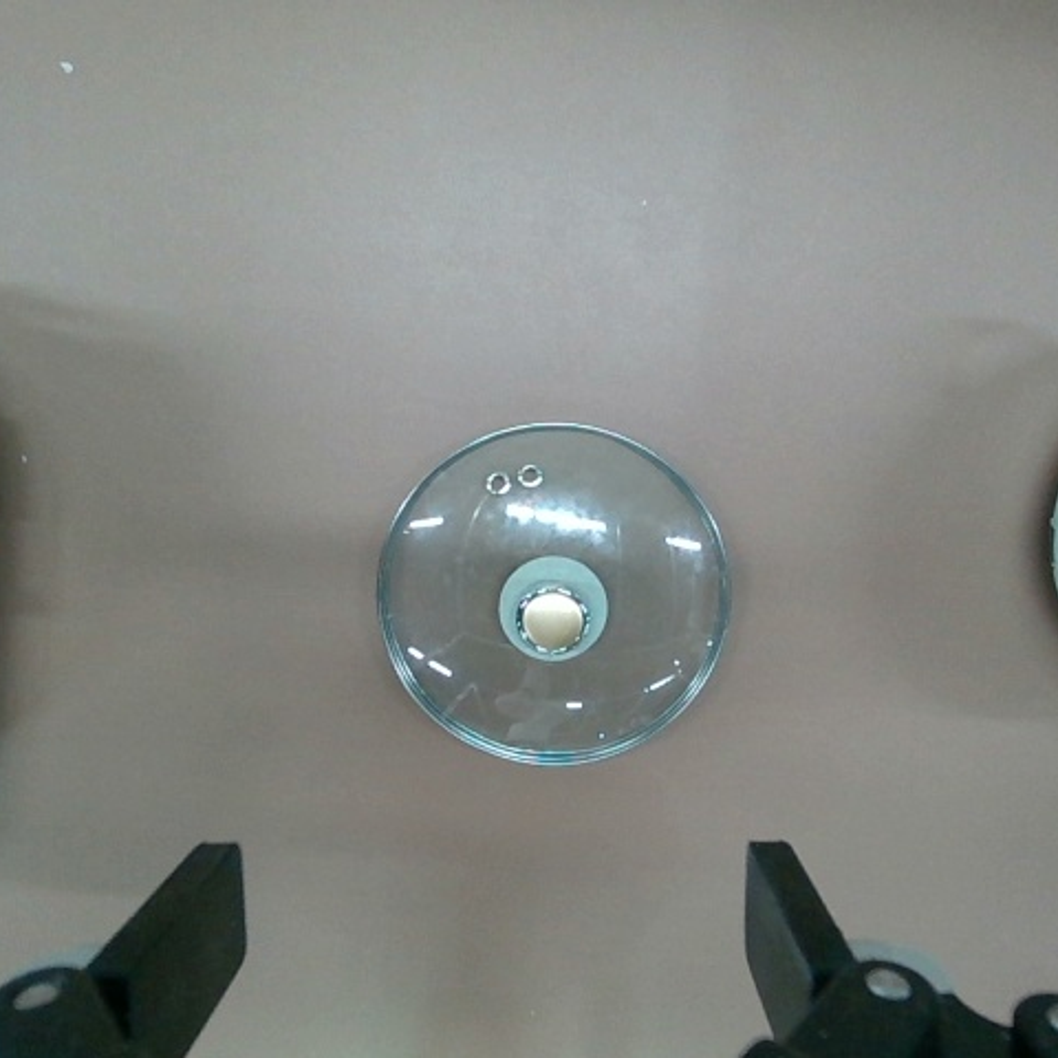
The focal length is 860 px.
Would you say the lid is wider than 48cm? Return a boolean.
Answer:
false
